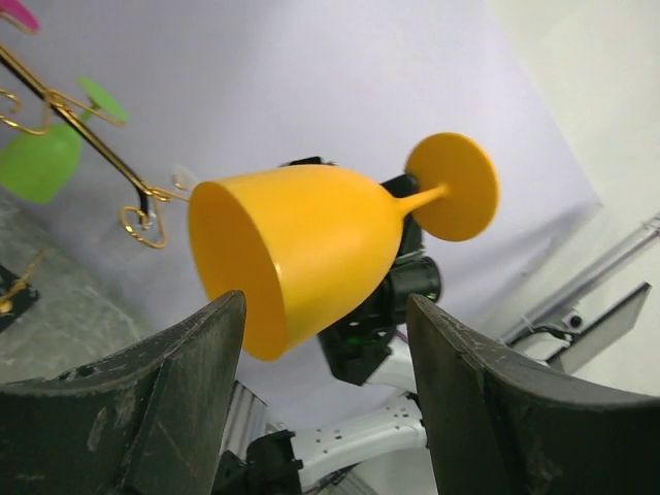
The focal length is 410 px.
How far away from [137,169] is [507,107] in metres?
0.726

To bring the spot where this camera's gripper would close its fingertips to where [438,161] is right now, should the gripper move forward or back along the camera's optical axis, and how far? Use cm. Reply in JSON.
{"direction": "forward", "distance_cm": 12.0}

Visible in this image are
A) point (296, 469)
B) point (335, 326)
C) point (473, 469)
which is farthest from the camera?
point (296, 469)

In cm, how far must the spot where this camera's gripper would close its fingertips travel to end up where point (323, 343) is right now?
32.2

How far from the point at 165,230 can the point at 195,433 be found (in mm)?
734

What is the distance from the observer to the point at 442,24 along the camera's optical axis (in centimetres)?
72.9

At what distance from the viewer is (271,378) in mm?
870

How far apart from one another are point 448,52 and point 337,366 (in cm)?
61.9

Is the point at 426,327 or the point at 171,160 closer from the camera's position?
the point at 426,327

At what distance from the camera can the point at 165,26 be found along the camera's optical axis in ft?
2.241

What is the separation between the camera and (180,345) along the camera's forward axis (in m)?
0.092

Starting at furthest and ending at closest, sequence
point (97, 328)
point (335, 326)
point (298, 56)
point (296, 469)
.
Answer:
point (298, 56)
point (97, 328)
point (296, 469)
point (335, 326)

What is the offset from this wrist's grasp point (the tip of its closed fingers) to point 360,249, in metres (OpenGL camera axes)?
(0.012, 0.019, -0.023)

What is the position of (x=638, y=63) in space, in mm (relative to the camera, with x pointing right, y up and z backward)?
(648, 391, -835)

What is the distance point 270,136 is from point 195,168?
0.152 meters

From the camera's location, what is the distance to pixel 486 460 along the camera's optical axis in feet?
0.247

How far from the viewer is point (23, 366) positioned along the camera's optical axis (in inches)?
19.99

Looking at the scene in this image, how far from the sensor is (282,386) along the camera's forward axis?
87.6 centimetres

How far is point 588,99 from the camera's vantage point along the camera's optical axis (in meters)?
0.848

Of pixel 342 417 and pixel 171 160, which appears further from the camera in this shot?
pixel 342 417

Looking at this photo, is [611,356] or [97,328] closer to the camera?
[97,328]

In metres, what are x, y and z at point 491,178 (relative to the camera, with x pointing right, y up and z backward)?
(0.100, 0.044, -0.248)

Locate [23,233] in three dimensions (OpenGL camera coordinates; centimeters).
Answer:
(-51.4, 2.8, -67.1)

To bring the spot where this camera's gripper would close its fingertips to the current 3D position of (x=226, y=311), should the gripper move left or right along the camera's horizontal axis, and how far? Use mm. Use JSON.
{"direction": "left", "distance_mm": 33}

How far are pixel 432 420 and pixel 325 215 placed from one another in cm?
8.5

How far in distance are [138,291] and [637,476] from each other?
86.4cm

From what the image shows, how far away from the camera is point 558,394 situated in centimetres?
6.5
